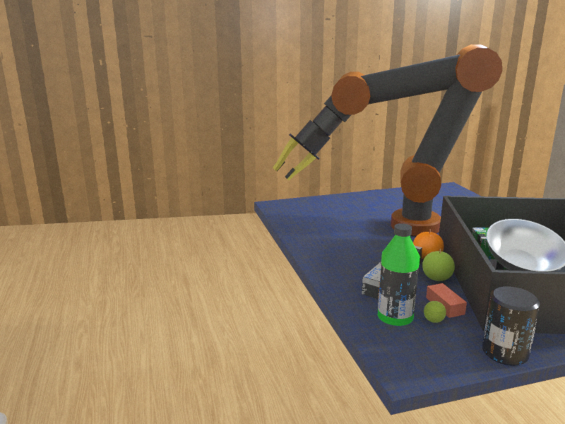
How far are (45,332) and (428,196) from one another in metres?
1.899

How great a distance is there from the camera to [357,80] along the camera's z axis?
4.301 ft

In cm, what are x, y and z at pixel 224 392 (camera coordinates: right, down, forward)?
(-22.1, 69.4, 200.6)

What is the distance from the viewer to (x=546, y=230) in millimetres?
1102

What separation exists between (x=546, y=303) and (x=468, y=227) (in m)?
0.394

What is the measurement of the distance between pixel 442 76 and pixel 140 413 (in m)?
1.536

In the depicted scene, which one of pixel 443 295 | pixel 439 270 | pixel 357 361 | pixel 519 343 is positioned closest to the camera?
pixel 519 343

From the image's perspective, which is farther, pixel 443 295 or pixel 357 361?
pixel 443 295

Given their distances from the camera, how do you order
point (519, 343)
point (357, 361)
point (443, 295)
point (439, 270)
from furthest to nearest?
point (439, 270) → point (443, 295) → point (357, 361) → point (519, 343)

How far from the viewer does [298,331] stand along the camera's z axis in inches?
94.08

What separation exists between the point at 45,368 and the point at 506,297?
193.3 centimetres

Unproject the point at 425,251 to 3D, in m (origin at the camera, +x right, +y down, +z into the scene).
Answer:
(0.324, 0.089, 1.184)

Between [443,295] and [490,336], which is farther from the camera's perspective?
[443,295]

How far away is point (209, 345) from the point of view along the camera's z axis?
2.286 meters

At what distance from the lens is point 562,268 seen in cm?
116.6

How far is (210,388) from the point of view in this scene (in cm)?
202.9

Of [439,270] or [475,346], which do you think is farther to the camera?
[439,270]

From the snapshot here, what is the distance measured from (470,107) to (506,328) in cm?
59.9

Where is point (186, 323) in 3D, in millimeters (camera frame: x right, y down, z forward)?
(-450, 523, 2452)

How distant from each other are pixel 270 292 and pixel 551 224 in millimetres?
1656

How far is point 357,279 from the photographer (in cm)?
112.9

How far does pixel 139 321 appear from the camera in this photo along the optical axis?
8.085 ft

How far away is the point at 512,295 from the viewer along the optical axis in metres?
0.850
